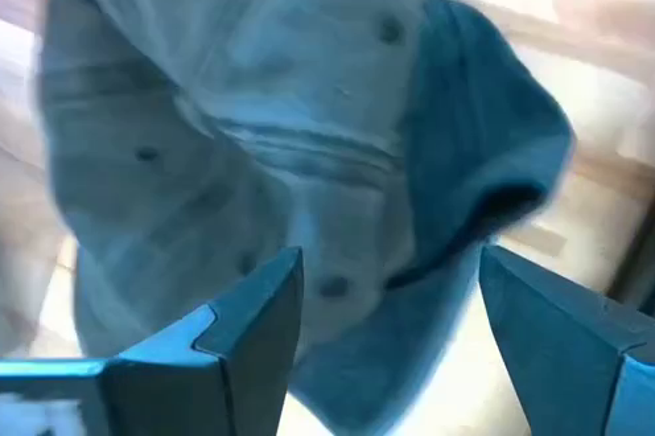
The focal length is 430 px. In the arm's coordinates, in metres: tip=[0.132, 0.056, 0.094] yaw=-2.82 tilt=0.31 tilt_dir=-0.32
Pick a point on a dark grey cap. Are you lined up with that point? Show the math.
Dark grey cap: pixel (270, 118)
Going straight down, the gripper lands at: (434, 204)
Error right in the picture ≈ -0.040 m
Error up in the picture ≈ 0.039 m
Picture right, in the arm's axes = (cos(yaw), sin(yaw)) = (cos(-2.82), sin(-2.82)) = (-0.949, -0.316)
Picture up, in the arm's axes = (-sin(yaw), cos(yaw)) = (0.316, -0.949)
Move = error right × picture right + error up × picture up = -0.040 × (-0.949, -0.316) + 0.039 × (0.316, -0.949) = (0.050, -0.024) m
New position = tip + move = (0.132, 0.056) + (0.050, -0.024) = (0.182, 0.032) m
Length of the move = √(0.050² + (-0.024)²) = 0.055 m
Lined up (within 0.02 m)? 0.055 ≥ 0.02, so no
